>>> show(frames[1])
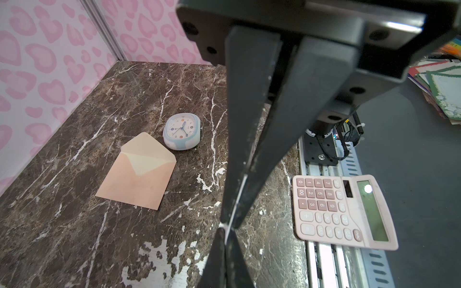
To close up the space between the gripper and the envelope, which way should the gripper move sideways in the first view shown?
left
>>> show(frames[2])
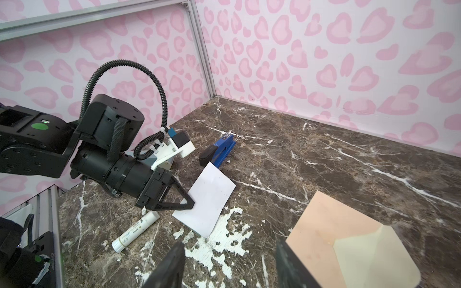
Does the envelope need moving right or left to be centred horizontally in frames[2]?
left
